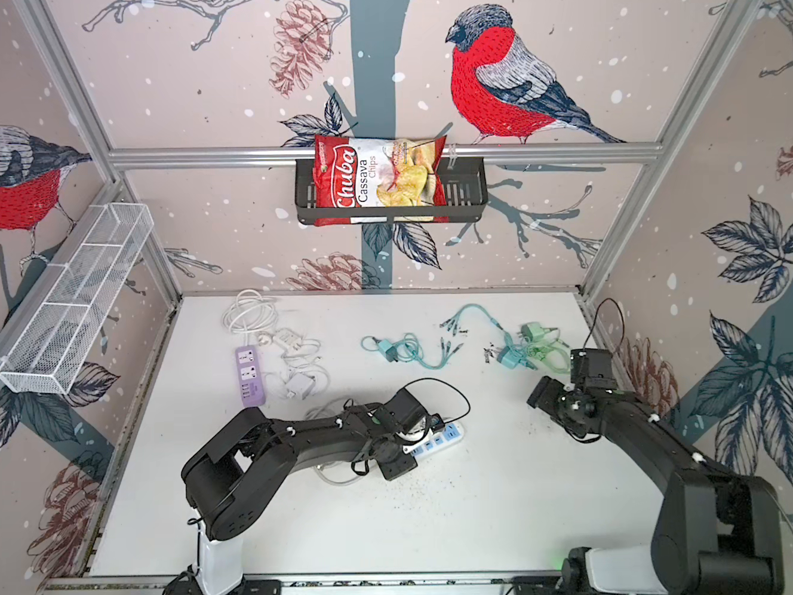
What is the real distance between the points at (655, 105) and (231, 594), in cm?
121.7
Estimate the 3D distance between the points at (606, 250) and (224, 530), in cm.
115.8
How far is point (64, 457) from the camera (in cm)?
83.0
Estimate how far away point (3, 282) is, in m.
0.71
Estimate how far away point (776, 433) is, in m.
0.71
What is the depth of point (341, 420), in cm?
63.1
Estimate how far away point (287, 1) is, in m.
0.79
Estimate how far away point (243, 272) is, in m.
1.24
